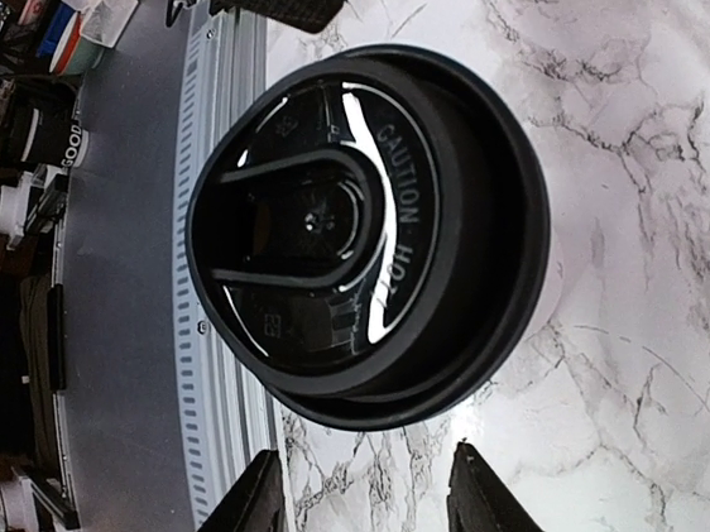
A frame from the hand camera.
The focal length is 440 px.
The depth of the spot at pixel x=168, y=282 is 13.9 inches.
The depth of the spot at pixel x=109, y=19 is 21.4 inches.
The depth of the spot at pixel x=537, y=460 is 6.4 inches.
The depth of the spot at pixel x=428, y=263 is 2.8 inches.
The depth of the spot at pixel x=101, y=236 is 18.4 inches.
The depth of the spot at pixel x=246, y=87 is 12.5 inches.
